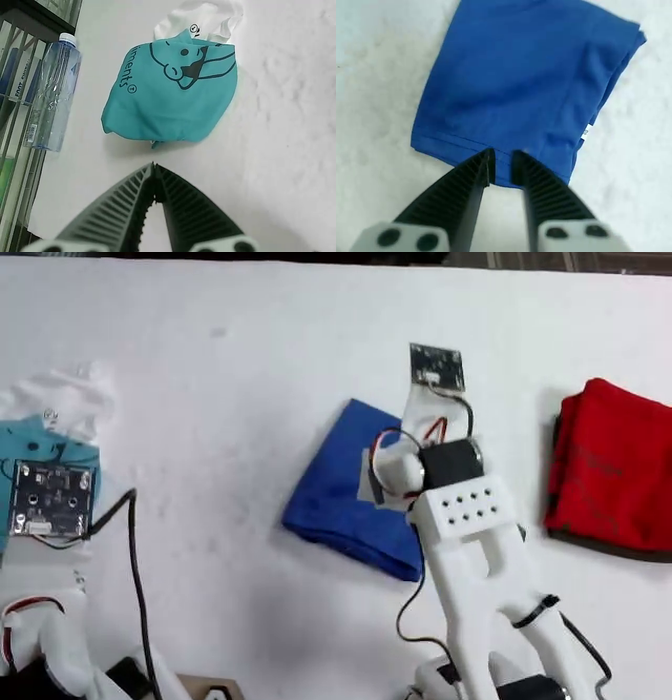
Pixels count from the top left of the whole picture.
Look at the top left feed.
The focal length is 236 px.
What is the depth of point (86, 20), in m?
0.522
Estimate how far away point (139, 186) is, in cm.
10.9
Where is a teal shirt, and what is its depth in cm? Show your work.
Position in the image: (173, 100)
Edge pixels: (119, 71), (226, 109)
Span in the image = √((226 − 119)² + (109 − 71)²) = 114 px
True span ≈ 15.4 cm
Depth = focal length × true span ÷ span in the image = 236 × 15.4 ÷ 114 = 31.9 cm
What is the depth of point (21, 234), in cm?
49.2
